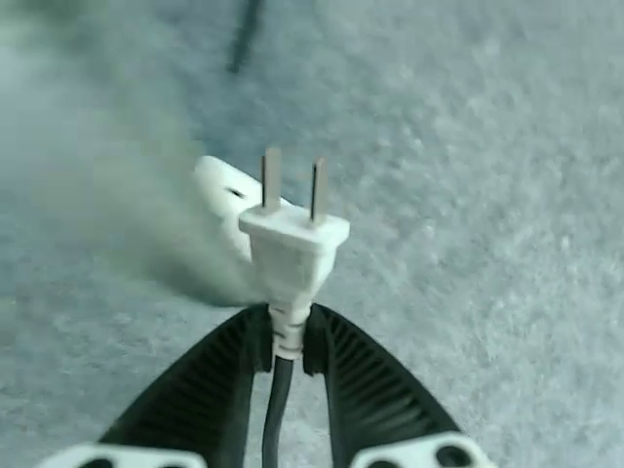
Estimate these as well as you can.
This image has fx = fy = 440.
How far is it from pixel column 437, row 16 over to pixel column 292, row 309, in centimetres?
Roughly 16.1 centimetres.
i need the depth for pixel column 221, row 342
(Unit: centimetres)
Around 10.8 centimetres.
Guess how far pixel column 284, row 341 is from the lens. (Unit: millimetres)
123 millimetres.
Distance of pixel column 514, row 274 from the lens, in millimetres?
Close to 217 millimetres.
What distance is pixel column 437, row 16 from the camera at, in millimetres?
Its depth is about 204 millimetres.
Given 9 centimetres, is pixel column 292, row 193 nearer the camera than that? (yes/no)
no
